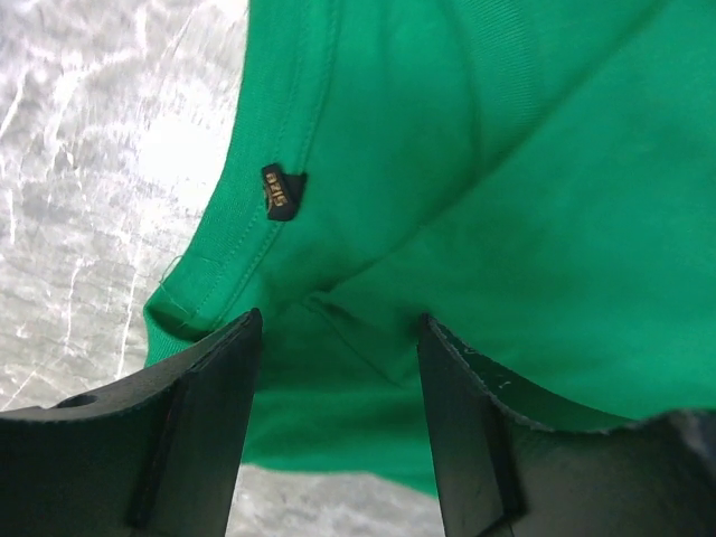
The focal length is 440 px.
**how far forward along the gripper's pointing direction is the green cloth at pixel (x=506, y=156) relative to the finger tips
Reply in plain English.**
Ignoring sideways offset, the green cloth is ahead of the fingertips along the gripper's axis by 0.035 m.

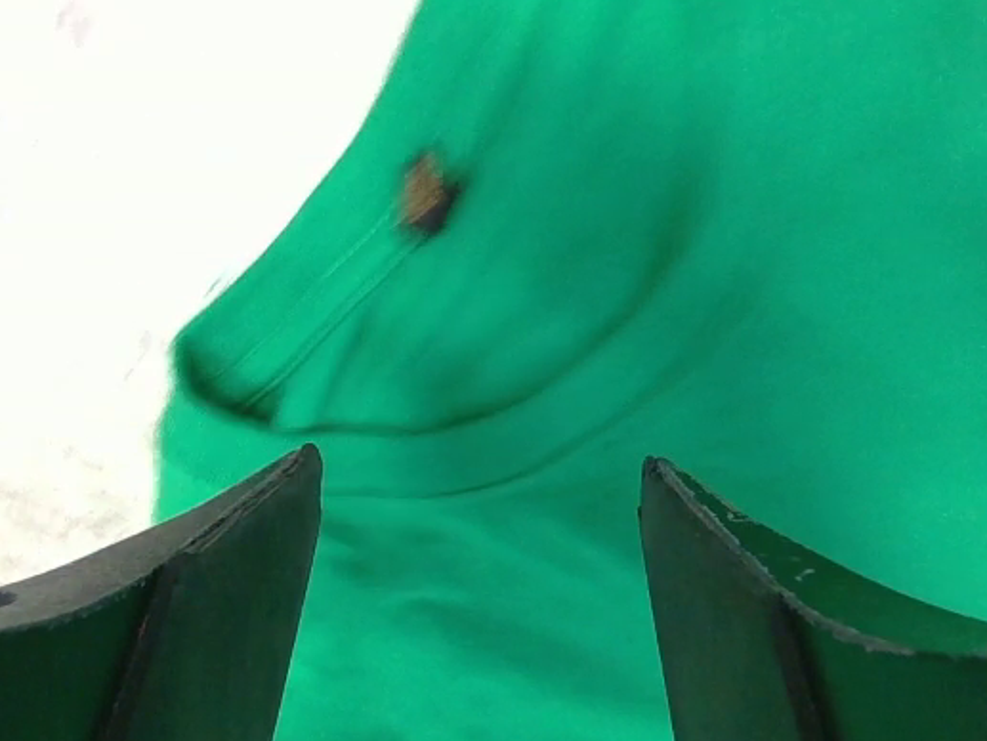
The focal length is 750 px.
**how far forward along the gripper's pointing direction is the green cloth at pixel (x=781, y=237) relative to the finger tips
Reply in plain English.**
Ignoring sideways offset, the green cloth is ahead of the fingertips along the gripper's axis by 0.057 m.

